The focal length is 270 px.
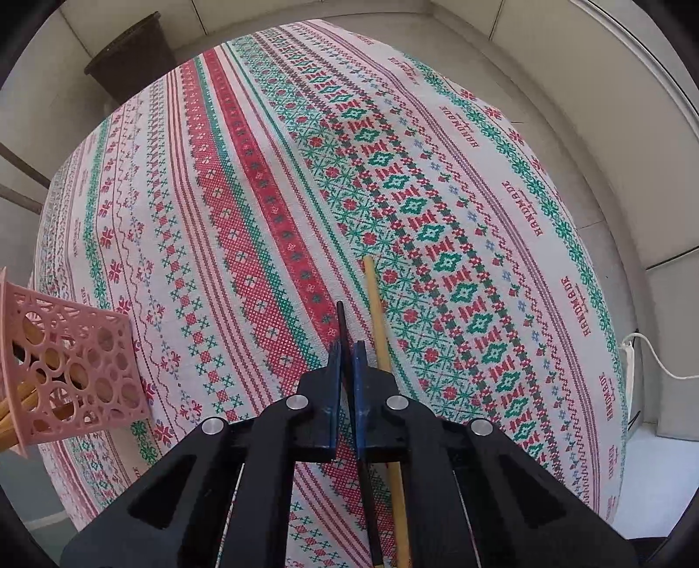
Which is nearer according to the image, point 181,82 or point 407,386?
point 407,386

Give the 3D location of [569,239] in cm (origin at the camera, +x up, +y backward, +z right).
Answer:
(3.1, -13.4, 14.7)

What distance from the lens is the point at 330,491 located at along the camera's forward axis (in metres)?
0.109

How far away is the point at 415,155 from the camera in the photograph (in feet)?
0.484

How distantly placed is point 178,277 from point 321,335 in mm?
90

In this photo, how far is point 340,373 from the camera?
9.9cm

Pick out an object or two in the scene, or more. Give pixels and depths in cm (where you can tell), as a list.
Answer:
- black chopstick (342, 323): 12.7 cm
- pink perforated utensil holder (70, 367)
- patterned tablecloth (245, 210): 14.1 cm
- light wooden chopstick (377, 315): 12.7 cm

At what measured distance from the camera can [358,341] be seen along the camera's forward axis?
12.3cm

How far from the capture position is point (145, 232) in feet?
0.451

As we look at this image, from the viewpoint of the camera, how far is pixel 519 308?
0.127 meters

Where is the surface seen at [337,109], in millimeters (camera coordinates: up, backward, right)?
(112, -146, -7)

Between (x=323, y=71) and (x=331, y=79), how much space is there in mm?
15

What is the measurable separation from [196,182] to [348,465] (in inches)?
7.18

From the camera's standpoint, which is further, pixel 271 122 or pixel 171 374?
pixel 271 122

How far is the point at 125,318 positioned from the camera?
0.417 feet

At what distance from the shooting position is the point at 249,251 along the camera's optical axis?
0.136m

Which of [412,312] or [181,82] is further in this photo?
[181,82]

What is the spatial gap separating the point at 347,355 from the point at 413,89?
18.9cm
